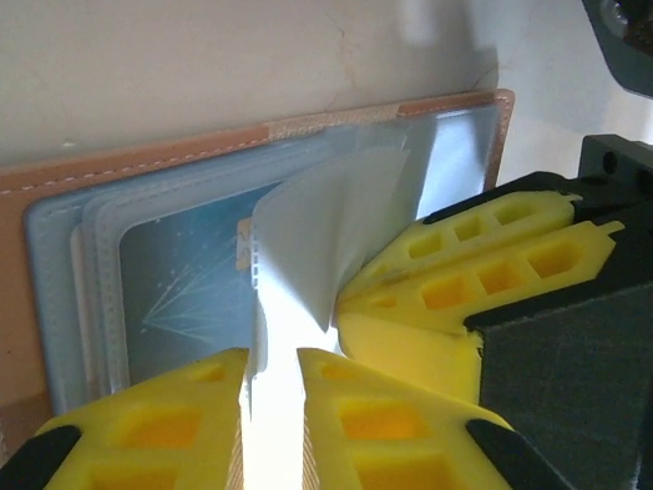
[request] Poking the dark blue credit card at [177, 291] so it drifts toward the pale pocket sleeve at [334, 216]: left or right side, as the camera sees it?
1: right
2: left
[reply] 2
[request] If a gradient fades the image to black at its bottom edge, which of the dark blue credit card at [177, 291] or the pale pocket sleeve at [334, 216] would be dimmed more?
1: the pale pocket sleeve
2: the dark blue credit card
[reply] 2
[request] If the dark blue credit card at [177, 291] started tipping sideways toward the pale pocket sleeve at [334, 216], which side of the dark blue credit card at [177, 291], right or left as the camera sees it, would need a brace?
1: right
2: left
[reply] 1
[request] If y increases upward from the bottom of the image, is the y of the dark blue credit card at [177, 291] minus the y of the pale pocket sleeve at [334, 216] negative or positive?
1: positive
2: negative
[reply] 2
